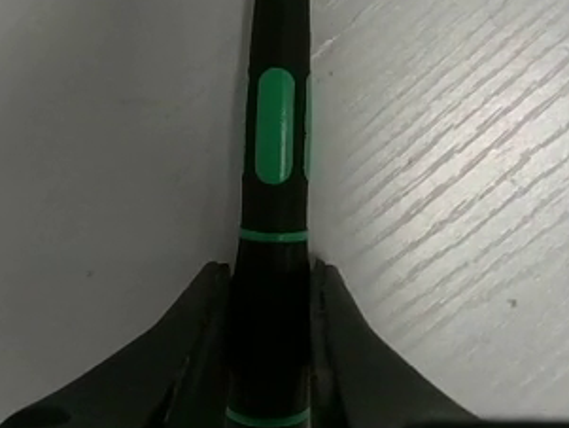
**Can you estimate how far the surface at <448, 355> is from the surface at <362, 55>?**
About 6.4 centimeters.

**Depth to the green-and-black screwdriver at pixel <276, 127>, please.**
About 13.7 centimeters.

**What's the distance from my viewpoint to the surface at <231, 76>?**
About 14.5 centimeters.

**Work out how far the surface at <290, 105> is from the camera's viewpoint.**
About 13.7 centimeters.

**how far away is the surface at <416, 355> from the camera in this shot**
About 15.4 centimeters.

